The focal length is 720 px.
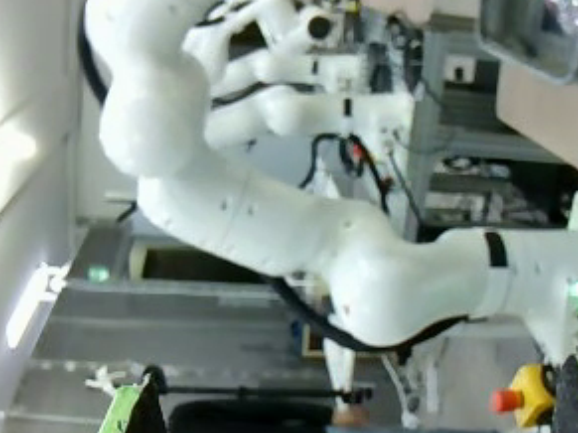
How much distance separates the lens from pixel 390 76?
84.36 inches

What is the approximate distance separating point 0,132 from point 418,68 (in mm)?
2751

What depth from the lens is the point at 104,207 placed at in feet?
19.53

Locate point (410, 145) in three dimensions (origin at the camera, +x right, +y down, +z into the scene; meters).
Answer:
(0.326, -0.189, 1.938)

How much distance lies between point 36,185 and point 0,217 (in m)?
0.75

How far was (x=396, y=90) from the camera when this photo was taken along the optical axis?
6.769 feet

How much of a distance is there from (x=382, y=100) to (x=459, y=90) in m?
0.55

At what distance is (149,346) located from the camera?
15.312ft

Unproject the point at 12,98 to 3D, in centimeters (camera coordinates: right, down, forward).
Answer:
(-165.0, -69.4, 409.8)

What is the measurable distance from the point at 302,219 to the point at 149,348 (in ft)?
13.19

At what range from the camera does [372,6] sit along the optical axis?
2391 mm

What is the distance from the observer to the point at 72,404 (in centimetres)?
401.3

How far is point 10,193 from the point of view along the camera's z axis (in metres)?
4.12

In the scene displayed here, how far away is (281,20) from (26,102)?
281.7 cm

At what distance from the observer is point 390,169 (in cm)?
212.4

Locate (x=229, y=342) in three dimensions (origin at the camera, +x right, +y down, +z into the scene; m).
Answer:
(-0.401, 0.843, 4.817)

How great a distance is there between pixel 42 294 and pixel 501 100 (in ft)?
14.19

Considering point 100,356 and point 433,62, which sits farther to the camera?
point 100,356

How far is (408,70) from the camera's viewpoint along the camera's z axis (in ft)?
6.57
